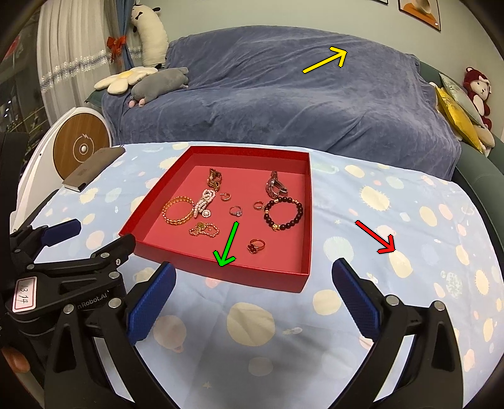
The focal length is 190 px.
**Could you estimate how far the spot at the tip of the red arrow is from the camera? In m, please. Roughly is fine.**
0.23m.

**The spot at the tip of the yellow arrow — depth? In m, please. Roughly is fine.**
0.88m.

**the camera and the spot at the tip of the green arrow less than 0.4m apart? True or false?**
True.

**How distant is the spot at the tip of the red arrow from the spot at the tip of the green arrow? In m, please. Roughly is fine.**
0.25m.

